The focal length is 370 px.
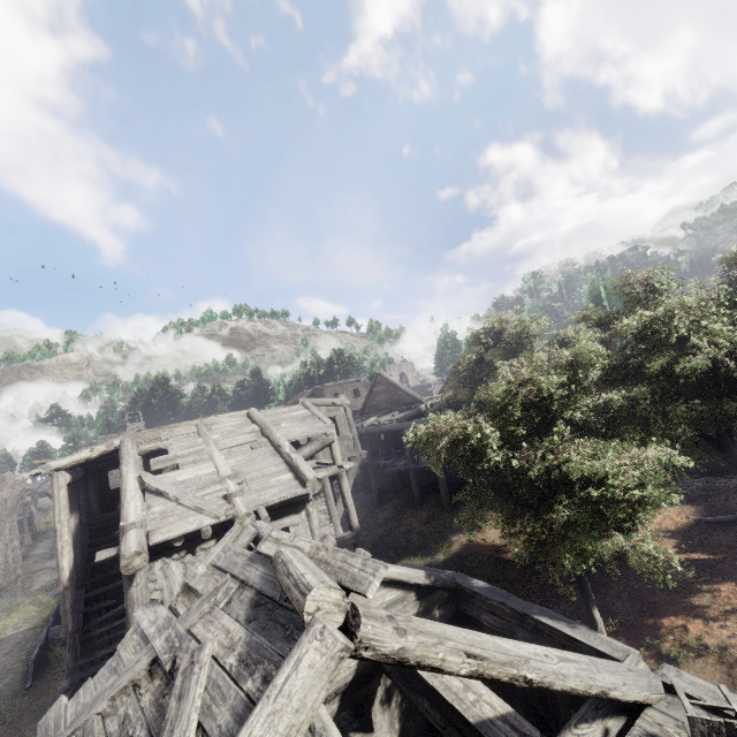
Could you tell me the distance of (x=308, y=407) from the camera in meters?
16.7

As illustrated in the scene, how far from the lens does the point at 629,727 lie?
19.8ft

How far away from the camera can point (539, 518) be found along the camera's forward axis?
9.63 metres

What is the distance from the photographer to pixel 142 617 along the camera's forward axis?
6051mm

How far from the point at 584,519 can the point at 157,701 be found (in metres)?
7.61

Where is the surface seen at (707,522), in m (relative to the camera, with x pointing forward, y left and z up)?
(12.22, -11.25, -5.10)

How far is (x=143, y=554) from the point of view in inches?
338

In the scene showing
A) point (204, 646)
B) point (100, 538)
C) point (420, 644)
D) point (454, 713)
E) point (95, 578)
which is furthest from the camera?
point (100, 538)

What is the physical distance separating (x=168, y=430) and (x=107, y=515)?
20.1 feet

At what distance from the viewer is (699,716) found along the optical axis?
4.09 metres

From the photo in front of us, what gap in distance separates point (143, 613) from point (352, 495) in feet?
82.0

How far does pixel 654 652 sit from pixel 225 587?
10272 mm

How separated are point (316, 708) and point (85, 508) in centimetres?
1805

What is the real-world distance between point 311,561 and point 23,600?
1498 inches

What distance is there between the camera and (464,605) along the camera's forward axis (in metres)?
8.95

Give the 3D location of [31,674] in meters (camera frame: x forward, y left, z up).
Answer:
(18.59, 17.00, -15.43)

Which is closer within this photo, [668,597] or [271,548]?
[271,548]

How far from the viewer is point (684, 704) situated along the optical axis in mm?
4277

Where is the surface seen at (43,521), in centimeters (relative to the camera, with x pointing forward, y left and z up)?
(5144, 4541, -2130)

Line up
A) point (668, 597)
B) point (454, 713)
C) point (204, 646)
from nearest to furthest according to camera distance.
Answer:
point (204, 646) → point (454, 713) → point (668, 597)

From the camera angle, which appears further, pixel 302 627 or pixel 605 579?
pixel 605 579

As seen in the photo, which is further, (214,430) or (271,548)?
(214,430)

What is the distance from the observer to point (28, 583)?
3048 centimetres
